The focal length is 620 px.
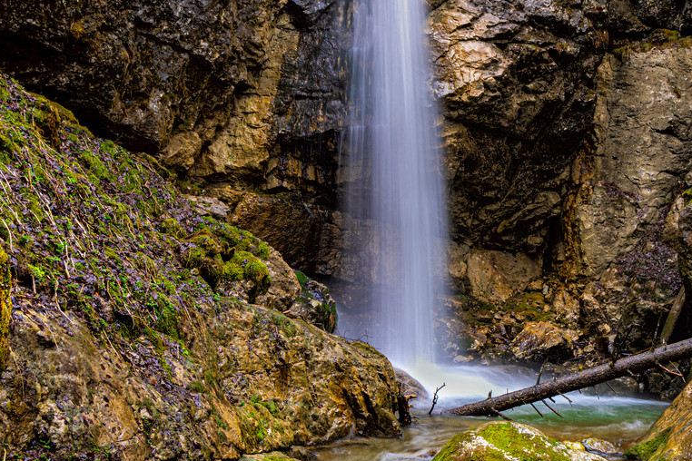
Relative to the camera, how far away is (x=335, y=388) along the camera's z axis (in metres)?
7.11

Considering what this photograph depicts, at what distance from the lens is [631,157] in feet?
41.4

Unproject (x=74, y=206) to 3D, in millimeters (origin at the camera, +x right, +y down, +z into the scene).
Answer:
(-2328, -226, 5990)

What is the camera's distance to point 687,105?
12.1 metres

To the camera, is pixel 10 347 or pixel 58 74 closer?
pixel 10 347

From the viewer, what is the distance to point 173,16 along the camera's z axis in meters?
9.31

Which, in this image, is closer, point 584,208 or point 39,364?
point 39,364

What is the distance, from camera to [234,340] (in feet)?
21.8

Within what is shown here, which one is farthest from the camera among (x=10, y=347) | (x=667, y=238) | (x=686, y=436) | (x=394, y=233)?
(x=394, y=233)

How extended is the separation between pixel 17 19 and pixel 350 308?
806 centimetres

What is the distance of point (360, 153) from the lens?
12441 mm

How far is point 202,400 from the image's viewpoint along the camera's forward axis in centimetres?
545

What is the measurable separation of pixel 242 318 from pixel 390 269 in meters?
6.69

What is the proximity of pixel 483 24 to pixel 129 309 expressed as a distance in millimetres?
8810

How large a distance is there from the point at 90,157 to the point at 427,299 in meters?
7.73

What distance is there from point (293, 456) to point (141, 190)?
12.9ft

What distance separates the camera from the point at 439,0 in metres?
11.7

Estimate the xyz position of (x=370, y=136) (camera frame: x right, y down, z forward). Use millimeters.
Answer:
(561, -1882, 12323)

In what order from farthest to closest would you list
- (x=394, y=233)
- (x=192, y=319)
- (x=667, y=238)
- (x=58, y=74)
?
(x=394, y=233), (x=667, y=238), (x=58, y=74), (x=192, y=319)

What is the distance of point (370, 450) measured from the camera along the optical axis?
659 cm

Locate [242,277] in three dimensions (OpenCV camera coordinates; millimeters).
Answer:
(-1188, 559, 7895)

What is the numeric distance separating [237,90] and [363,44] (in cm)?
258
